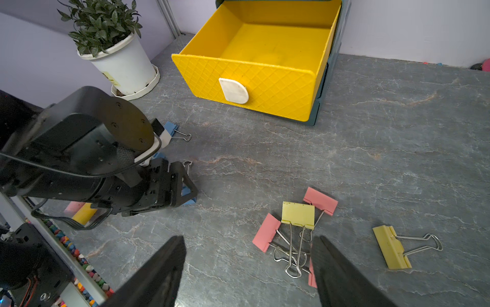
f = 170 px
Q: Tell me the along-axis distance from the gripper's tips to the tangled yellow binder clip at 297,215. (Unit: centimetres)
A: It's 14.3 centimeters.
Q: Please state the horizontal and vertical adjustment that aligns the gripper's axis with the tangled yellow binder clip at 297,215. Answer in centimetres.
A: The sideways and vertical offset from the gripper's axis to the tangled yellow binder clip at 297,215 is 8.2 centimeters right and 12.5 centimeters down.
